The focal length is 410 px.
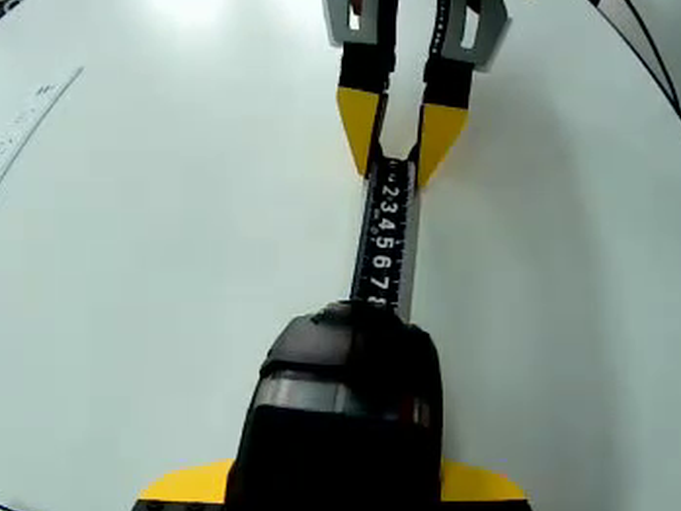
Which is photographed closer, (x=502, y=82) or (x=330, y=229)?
(x=330, y=229)

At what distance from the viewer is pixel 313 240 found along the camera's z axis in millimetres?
200

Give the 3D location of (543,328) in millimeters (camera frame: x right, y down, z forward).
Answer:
(92, 32, 169)

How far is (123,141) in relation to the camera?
0.256 m

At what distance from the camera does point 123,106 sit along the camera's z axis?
282 mm

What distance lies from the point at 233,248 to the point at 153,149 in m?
0.108

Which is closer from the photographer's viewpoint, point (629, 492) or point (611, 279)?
point (629, 492)

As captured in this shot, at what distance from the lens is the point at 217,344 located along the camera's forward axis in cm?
17.3

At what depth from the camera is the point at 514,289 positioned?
0.593ft

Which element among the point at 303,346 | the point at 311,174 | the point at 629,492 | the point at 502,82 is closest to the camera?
the point at 303,346

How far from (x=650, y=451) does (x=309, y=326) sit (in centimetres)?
16.8

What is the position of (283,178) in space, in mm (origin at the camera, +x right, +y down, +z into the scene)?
(-31, -43, 224)

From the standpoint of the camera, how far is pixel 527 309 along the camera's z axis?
17.5 cm

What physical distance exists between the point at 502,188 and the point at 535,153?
4.3cm

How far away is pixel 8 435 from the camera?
0.481ft

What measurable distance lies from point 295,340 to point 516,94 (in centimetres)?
25.9

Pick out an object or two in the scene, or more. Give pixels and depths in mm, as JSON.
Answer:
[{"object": "counter", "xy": [133, 250], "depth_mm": 203}, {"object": "blade", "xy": [383, 242], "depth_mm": 188}]

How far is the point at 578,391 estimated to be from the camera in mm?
152
